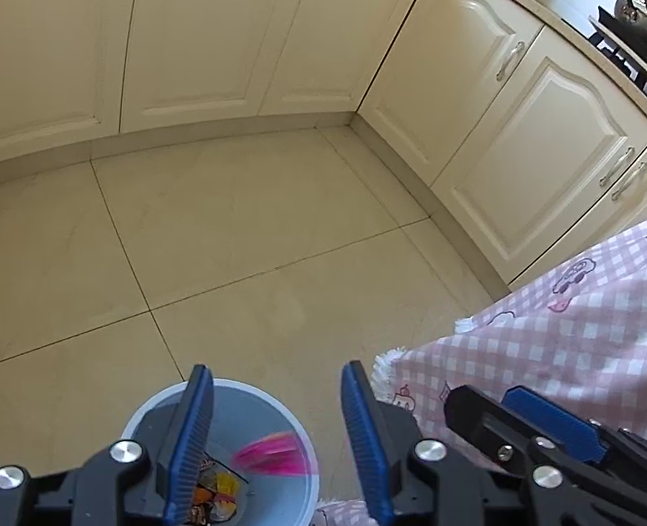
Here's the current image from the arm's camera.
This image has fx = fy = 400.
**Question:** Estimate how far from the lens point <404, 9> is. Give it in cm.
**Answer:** 110.4

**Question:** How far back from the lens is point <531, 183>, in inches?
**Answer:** 40.2

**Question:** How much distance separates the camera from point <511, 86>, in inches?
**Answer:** 38.2

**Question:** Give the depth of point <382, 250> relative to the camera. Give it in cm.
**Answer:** 115.1

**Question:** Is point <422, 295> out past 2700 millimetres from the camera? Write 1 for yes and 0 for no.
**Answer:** 0

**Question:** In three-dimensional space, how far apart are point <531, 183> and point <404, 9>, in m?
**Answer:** 0.675

